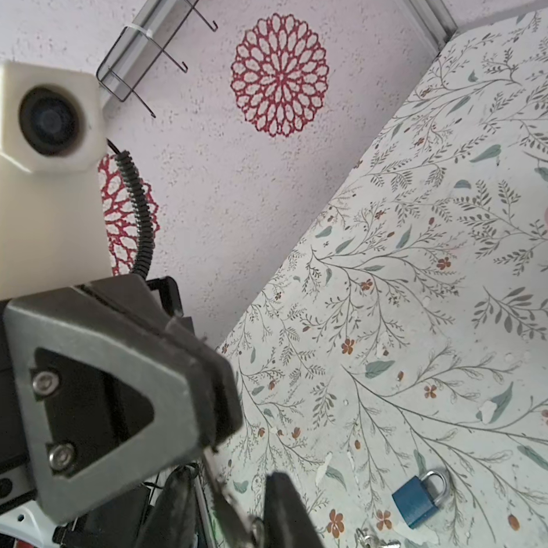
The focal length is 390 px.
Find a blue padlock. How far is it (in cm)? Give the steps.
Location: (416, 502)
Opposite edges: (400, 513), (448, 475)
Size in pixels = sqrt((448 - 400)^2 + (513 - 475)^2) = 61 px
Real size: about 4.4 cm
Depth = focal length * real size / size in pixels = 390 * 4.4 / 61 = 28.1 cm
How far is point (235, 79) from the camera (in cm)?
62.1
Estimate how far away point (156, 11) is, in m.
0.544
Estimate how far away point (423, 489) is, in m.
0.287
